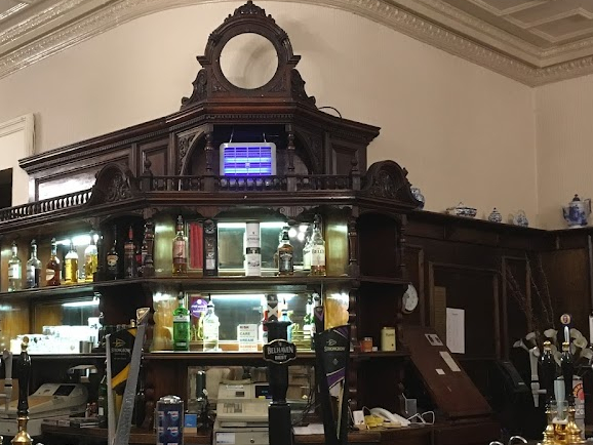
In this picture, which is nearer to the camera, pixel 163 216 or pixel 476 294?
pixel 163 216

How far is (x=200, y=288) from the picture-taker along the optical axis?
204 inches

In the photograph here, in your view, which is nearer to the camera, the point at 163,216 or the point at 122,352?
the point at 122,352

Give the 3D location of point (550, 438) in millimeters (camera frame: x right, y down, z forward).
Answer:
(1049, 897, 3292)

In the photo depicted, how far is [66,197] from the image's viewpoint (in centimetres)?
571

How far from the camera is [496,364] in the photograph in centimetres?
658

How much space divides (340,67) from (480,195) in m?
1.91

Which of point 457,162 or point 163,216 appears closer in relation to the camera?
point 163,216

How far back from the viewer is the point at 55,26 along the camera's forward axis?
6551 millimetres

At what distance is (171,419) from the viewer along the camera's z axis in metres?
2.84

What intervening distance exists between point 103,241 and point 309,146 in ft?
5.35

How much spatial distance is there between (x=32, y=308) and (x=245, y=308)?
7.16 ft

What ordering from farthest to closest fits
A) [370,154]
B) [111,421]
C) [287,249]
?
1. [370,154]
2. [287,249]
3. [111,421]

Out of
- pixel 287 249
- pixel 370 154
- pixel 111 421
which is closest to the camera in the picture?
pixel 111 421

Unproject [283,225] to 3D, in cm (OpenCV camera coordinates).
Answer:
(-9, 2, 530)

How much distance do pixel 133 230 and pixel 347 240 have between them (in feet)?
4.93

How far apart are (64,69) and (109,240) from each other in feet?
6.05

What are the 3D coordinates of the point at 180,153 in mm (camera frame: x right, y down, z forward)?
(-817, -484, 5477)

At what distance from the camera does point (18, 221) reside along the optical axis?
19.8 ft

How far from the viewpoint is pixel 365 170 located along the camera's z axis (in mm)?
5871

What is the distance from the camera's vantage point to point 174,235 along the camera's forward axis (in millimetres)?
5163

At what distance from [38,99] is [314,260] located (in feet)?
10.4

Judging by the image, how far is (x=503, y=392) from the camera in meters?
6.52
